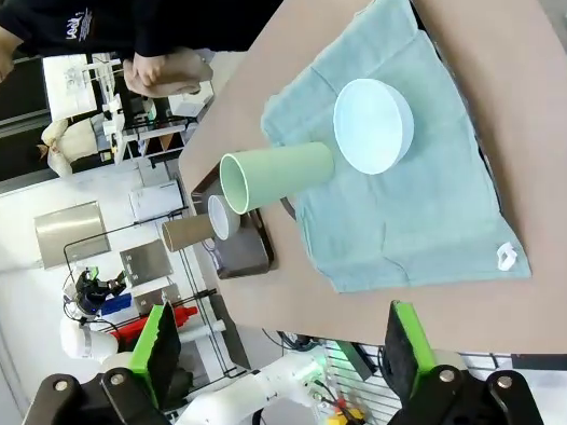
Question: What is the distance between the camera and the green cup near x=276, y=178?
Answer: 1.8 feet

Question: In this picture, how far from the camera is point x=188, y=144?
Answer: 3.8 feet

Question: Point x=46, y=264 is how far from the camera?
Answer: 14.1 feet

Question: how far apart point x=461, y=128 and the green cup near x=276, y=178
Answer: 0.8 feet

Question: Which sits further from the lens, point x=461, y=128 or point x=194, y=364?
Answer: point x=194, y=364

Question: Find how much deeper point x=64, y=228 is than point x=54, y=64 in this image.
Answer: 3.3 feet

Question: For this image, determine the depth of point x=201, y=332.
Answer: 16.2 feet

